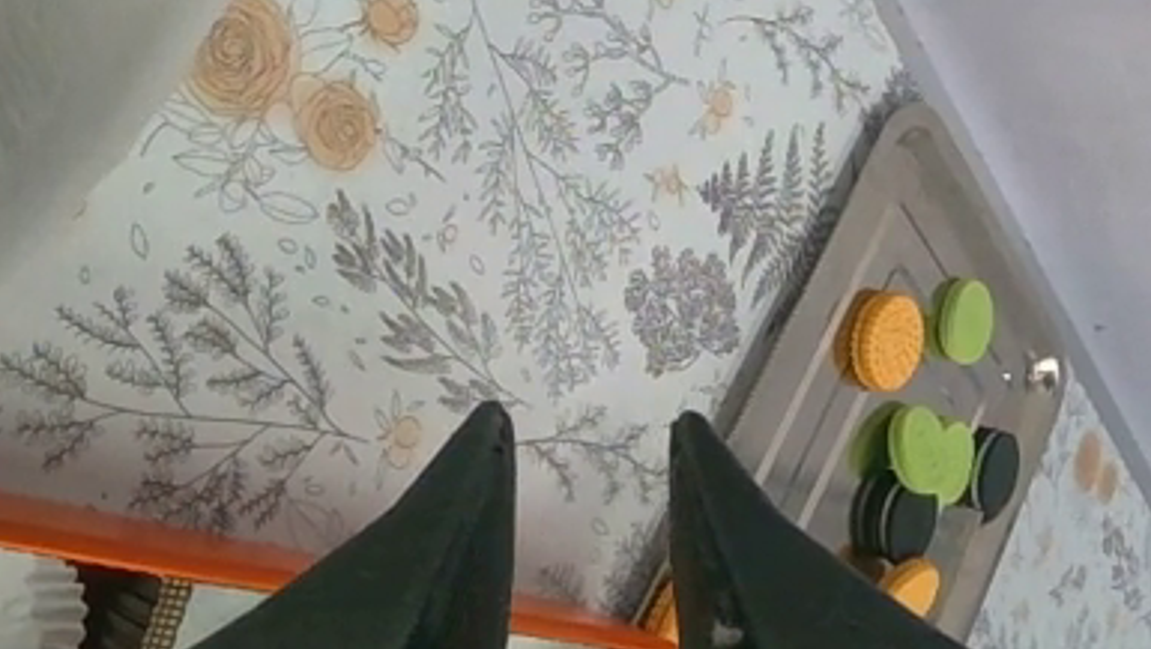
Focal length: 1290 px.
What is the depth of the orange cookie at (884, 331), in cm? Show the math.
Physical size ≈ 4.6 cm
Endpoints: (884, 294), (884, 390)
Size in the image = 390 − 294 = 96 px
Depth = focal length × physical size / size in the image = 1290 × 4.6 / 96 = 61.8 cm
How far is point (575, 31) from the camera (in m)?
0.466
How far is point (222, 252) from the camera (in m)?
0.373
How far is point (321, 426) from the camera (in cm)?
40.4
